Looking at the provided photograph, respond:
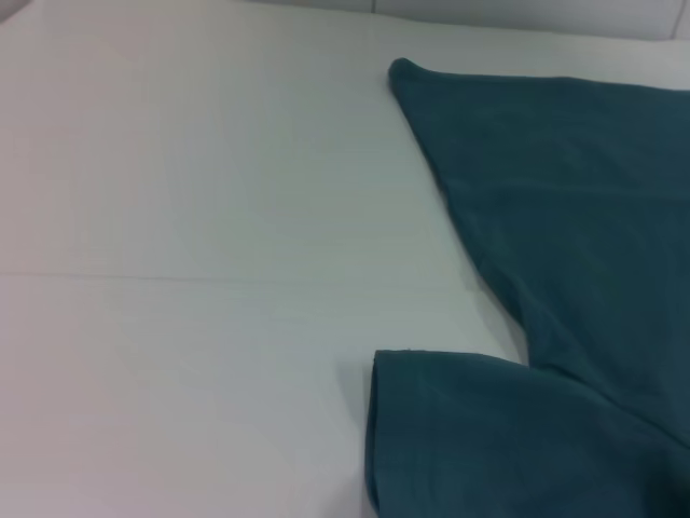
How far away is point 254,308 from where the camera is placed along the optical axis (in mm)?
305

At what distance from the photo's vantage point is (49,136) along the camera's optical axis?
43.6cm

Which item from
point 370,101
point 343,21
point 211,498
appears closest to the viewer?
point 211,498

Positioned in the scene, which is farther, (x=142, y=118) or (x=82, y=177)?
(x=142, y=118)

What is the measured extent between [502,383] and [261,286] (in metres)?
0.122

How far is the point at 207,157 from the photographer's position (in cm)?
43.5

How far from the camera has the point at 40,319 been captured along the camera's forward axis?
0.284m

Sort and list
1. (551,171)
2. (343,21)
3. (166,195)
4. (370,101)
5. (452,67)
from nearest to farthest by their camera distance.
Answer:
1. (166,195)
2. (551,171)
3. (370,101)
4. (452,67)
5. (343,21)

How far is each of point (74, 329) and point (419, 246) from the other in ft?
0.599

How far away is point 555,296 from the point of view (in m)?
0.327

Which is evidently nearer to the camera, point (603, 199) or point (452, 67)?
point (603, 199)

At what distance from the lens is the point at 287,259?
34.2 cm

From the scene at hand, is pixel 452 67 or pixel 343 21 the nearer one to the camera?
pixel 452 67

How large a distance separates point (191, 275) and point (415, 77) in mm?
345

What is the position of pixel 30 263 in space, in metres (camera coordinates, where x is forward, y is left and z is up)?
(0.317, 0.147, 0.000)

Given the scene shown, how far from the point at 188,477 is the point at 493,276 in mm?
188

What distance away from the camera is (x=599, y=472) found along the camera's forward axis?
24.1 cm

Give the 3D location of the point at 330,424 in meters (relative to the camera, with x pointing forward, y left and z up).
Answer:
(0.249, 0.003, -0.061)

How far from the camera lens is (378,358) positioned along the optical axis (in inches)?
10.66

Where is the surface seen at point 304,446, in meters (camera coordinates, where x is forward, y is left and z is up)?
(0.239, 0.012, -0.066)

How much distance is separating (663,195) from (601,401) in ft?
0.761

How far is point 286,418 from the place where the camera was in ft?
0.819

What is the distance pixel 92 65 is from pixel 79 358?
37.0cm
